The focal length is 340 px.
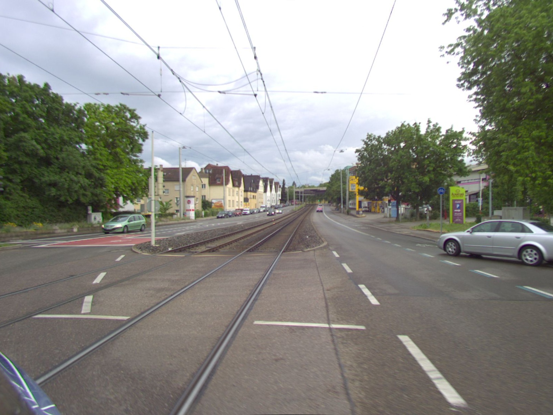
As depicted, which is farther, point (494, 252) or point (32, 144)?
point (32, 144)

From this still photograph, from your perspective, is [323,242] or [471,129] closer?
[323,242]

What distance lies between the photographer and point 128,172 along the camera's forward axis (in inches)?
1634

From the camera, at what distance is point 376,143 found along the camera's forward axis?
4253cm

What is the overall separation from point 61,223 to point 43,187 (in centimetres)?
428

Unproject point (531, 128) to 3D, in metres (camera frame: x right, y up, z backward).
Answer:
(10.53, 3.14, -13.69)

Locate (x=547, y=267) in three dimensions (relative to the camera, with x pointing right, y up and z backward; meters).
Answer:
(7.98, -1.73, -9.78)

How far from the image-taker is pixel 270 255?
11393mm

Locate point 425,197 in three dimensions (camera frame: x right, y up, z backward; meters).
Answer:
(18.15, 1.18, -41.12)

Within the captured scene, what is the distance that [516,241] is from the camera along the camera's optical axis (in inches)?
418

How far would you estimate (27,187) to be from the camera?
32.1 metres

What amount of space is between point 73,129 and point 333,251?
34.4 meters

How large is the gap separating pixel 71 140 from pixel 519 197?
4400 cm

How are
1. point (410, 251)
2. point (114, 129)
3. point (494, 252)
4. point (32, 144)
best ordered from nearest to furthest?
1. point (494, 252)
2. point (410, 251)
3. point (32, 144)
4. point (114, 129)

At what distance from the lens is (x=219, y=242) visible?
19067 millimetres

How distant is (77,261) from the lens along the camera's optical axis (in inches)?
402

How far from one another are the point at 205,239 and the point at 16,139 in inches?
802

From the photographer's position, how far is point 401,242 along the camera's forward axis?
1709 centimetres

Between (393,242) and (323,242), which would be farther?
(393,242)

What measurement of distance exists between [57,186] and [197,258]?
2685cm

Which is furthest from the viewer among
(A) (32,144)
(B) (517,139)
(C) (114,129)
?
(C) (114,129)

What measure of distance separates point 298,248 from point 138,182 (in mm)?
34233

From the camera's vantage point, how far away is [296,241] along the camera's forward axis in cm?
1810
